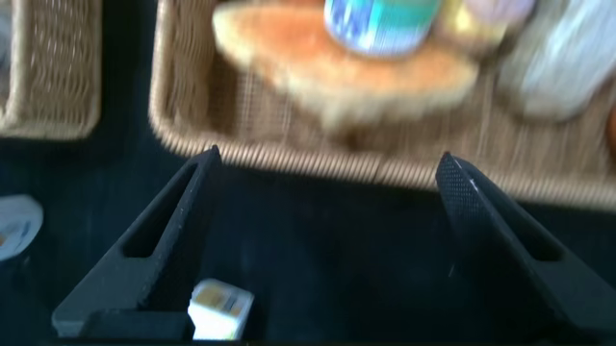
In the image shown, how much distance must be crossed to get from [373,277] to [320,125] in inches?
4.95

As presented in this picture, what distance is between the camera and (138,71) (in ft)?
0.819

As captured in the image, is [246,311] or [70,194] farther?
[70,194]

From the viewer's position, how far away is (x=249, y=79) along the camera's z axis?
0.240 metres

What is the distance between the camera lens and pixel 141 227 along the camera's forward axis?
86 mm

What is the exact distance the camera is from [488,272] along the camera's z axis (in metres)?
0.092

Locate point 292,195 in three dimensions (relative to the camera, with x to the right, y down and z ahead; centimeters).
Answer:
(-1.1, 1.5, 24.6)

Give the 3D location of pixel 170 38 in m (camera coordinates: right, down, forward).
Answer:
(-0.078, -0.080, 0.180)

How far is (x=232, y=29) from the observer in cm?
17.6

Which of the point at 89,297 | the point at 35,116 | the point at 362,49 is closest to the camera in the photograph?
the point at 89,297

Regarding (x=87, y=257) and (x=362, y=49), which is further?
(x=87, y=257)

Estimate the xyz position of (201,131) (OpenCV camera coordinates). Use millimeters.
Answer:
(-74, -32, 222)

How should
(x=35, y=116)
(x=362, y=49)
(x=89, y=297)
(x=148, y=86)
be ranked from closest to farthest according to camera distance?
(x=89, y=297) → (x=362, y=49) → (x=35, y=116) → (x=148, y=86)

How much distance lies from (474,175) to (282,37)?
13.0 cm

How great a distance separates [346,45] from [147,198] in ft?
0.637

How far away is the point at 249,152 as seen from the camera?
6.95 inches

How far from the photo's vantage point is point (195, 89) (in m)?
0.214

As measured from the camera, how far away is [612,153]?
223mm

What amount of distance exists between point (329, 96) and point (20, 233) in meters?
0.270

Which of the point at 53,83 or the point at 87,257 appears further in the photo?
the point at 87,257

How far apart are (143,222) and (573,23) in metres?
0.227

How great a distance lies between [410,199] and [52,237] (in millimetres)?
299

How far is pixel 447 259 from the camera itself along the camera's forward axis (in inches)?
9.44
